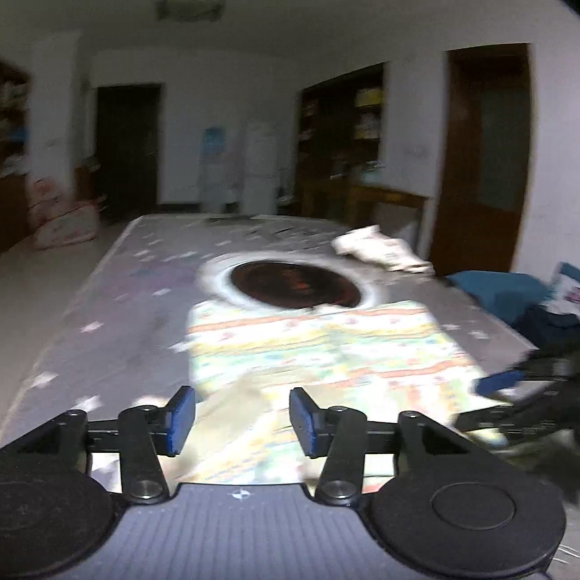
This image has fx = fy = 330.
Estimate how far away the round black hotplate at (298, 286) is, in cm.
55.8
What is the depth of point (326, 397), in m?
0.261
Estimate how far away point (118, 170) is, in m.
4.253
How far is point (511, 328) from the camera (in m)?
1.048
